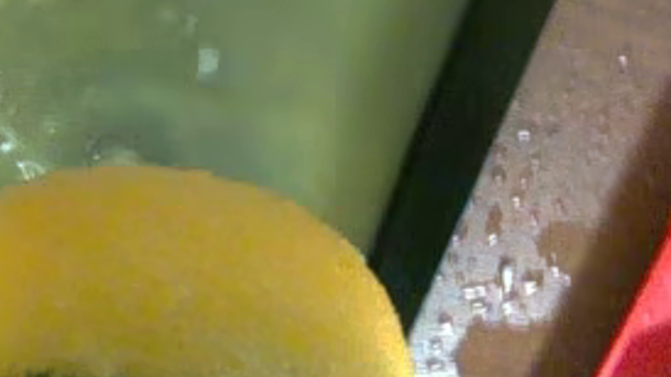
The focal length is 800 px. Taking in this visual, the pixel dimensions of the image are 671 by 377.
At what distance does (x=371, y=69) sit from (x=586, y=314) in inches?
5.41

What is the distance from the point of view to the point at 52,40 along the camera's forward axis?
24.7 centimetres

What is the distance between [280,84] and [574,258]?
137 millimetres

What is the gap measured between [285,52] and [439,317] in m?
0.122

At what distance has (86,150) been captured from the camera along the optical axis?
10.26 inches

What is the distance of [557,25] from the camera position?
296 millimetres

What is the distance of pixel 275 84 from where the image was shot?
27.1cm

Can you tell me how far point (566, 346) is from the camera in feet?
1.119

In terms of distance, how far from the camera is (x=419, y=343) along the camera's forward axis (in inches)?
12.73

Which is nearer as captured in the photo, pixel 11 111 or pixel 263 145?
pixel 11 111

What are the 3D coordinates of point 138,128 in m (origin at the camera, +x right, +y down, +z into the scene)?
(-0.067, -0.020, 0.263)

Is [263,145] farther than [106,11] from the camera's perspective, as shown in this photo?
Yes

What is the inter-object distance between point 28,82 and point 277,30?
8.5cm

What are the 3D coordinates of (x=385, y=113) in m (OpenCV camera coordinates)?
(0.016, -0.026, 0.285)

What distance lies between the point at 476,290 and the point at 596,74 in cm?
9.0

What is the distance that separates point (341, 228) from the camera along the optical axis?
29.5 centimetres

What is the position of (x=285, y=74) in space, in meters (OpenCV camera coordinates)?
(-0.018, -0.039, 0.271)

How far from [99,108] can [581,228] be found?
187 mm

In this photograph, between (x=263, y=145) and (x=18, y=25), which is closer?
(x=18, y=25)

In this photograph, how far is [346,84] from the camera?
0.278m

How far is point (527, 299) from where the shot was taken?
32.9 centimetres
